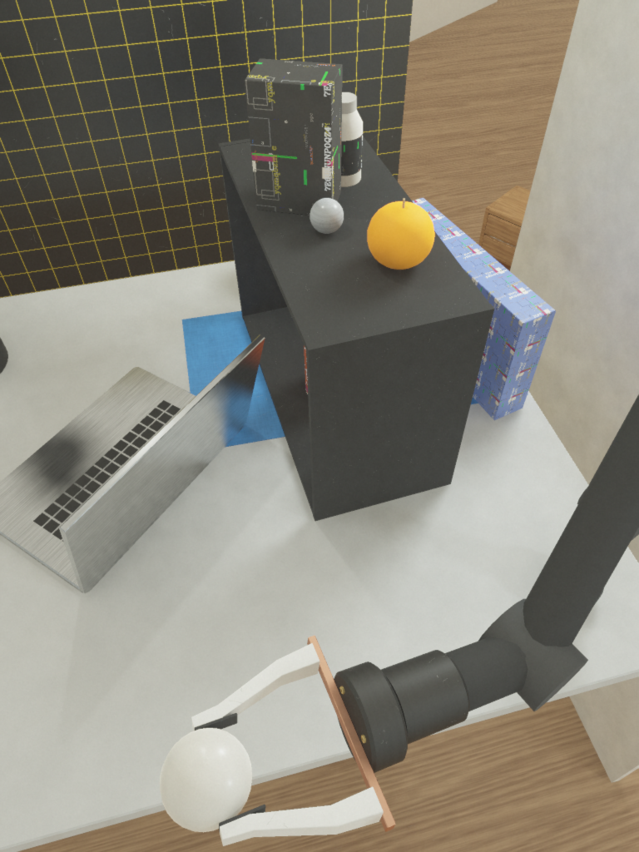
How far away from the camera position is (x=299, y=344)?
1.092m

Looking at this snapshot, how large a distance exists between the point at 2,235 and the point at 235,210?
0.642m

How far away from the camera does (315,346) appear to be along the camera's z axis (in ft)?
2.083

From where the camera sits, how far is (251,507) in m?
0.893

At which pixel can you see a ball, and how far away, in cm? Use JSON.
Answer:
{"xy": [205, 780], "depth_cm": 37.4}

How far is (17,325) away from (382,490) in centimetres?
73.9

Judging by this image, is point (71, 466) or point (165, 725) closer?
point (165, 725)

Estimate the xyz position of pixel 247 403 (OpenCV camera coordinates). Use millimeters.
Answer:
(-104, -32, 927)

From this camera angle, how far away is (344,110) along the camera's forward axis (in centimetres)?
76.4

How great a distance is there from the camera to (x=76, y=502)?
2.904 feet

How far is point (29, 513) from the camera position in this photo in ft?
2.874

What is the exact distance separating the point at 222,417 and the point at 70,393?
1.086 feet

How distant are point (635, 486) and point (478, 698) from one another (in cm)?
18.2

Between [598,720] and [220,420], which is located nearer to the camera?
[220,420]

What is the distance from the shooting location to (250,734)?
0.703m

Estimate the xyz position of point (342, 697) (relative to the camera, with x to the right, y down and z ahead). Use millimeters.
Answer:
(16, 187, 439)

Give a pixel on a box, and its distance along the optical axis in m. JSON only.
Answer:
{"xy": [294, 133], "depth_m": 0.713}

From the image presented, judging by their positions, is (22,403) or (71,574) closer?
(71,574)

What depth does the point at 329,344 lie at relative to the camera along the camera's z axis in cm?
63.7
